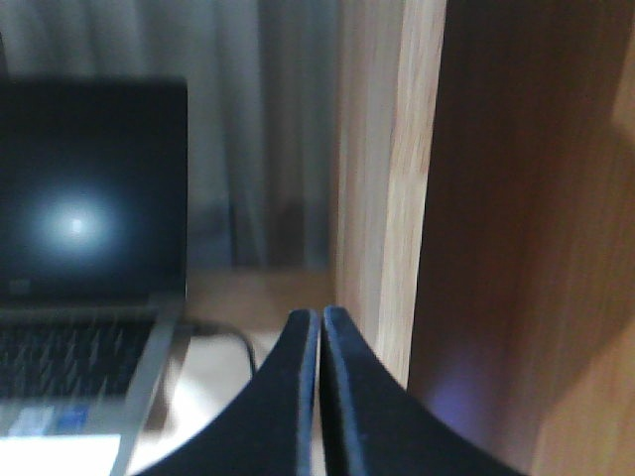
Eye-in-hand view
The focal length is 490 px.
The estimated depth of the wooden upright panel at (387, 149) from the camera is 8.9 inches.
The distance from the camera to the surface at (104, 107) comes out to 18.9 inches.
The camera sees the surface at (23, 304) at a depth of 17.7 inches.
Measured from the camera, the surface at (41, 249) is 18.6 inches away.
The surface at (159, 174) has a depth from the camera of 19.2 inches.
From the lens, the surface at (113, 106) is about 19.0 inches away.
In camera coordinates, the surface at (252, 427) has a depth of 2.8 inches.
